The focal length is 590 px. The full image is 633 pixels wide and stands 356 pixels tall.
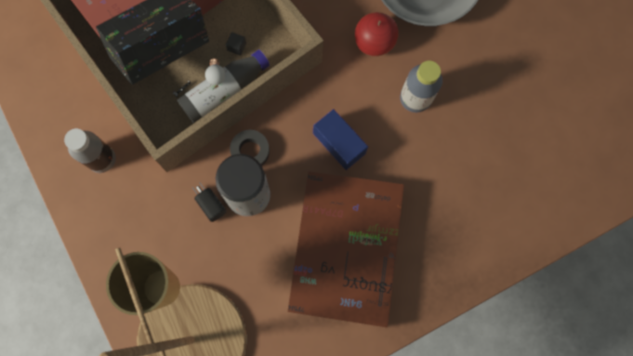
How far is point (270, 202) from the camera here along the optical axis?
890 mm

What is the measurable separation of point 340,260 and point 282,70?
0.944 feet

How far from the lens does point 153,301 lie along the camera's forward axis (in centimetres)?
73.9

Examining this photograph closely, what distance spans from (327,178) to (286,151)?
8.6 centimetres

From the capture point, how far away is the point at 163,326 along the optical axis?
832 mm

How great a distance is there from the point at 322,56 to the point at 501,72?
28.1 centimetres

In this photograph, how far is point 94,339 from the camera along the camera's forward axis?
4.959ft

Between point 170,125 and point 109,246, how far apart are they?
0.682 feet

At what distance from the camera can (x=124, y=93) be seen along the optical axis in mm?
923

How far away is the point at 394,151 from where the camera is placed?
91.2cm

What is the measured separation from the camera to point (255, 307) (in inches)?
33.65

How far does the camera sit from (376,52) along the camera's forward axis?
2.984 feet

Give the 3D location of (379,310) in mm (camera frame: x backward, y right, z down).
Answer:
(-824, 87, 185)

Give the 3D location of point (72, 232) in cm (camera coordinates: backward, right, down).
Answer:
(-87.4, -37.0, 8.3)

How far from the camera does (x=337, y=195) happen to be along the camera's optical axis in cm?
86.0

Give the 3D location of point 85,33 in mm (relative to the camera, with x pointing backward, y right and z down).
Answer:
(-946, -376, -235)
